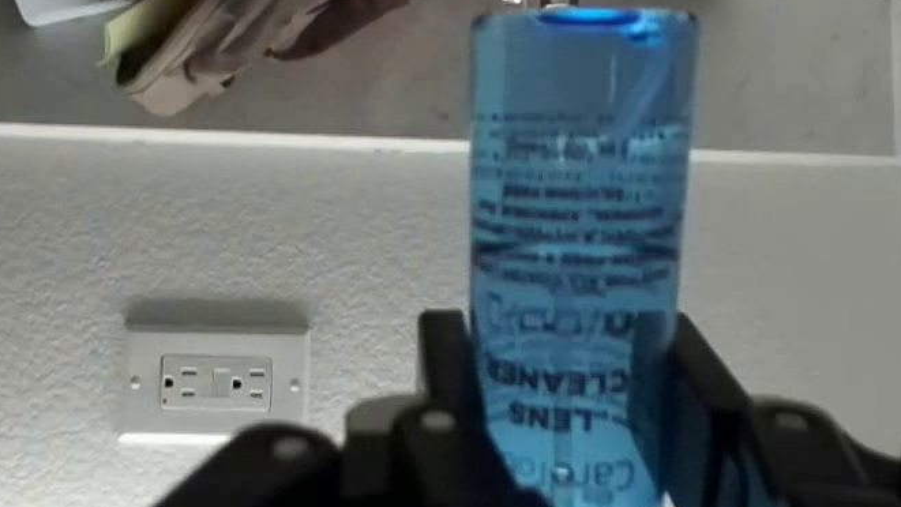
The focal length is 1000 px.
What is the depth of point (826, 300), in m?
0.667
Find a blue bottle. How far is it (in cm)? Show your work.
Location: (582, 72)
Opposite edges: (472, 294), (675, 301)
Apparent size = √((675 − 472)² + (301 − 294)²) = 203 px
Real size ≈ 3.0 cm
Distance from the camera = focal length × real size / apparent size = 1000 × 3.0 / 203 = 14.8 cm
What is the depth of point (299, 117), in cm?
61.4
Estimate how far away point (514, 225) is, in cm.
14.6
